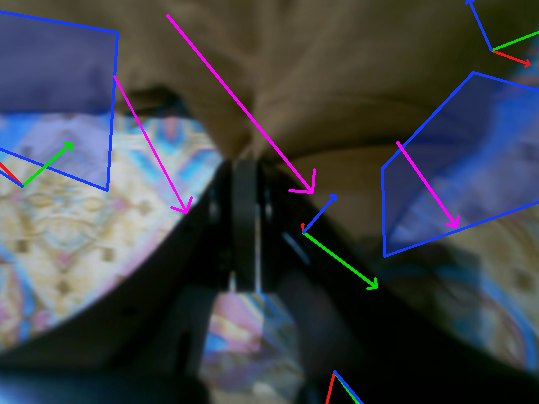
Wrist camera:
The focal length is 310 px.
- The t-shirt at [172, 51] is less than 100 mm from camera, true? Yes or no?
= No
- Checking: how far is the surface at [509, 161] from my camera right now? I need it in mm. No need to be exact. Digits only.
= 136
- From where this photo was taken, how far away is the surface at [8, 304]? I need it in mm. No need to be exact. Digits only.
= 163
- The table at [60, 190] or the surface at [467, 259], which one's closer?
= surface at [467, 259]
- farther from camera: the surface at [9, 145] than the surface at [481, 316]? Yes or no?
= Yes
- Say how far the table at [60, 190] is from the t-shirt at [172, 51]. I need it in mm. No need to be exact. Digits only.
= 95
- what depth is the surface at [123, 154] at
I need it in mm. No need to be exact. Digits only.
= 156
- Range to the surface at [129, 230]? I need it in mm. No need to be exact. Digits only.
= 156
